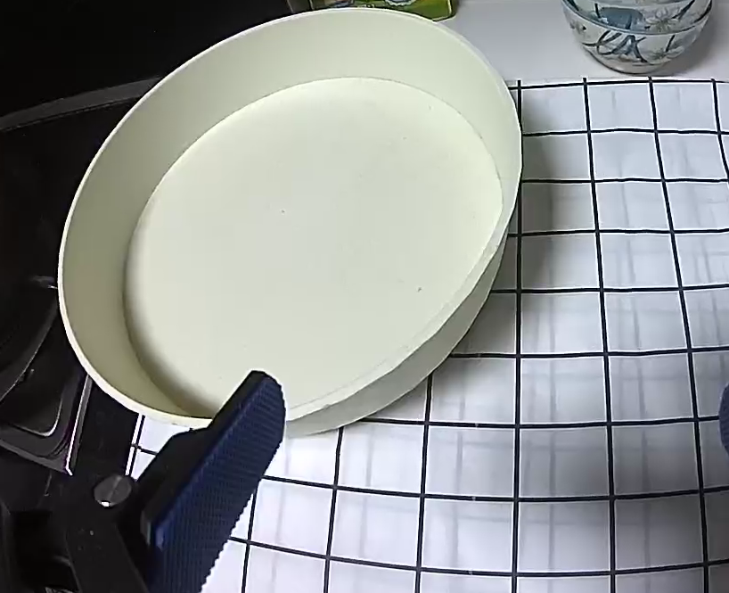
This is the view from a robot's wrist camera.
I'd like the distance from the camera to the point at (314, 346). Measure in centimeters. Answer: 29.6 cm or so.
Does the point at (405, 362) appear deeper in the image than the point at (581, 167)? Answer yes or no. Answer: no
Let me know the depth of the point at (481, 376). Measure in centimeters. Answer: It's roughly 28.6 cm from the lens.
